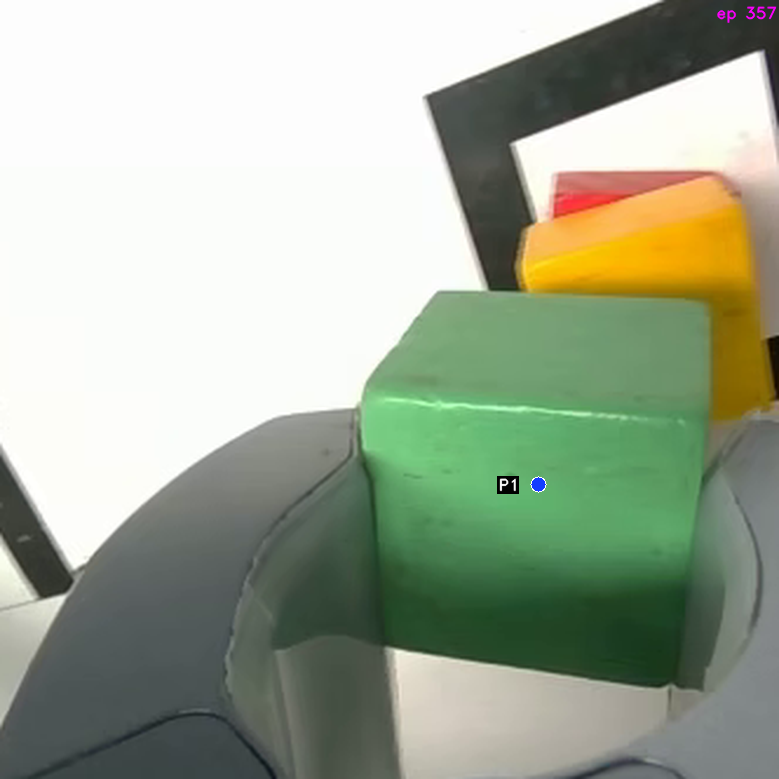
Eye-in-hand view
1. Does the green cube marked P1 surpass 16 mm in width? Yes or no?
Yes.
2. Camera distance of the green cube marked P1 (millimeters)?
103 mm.
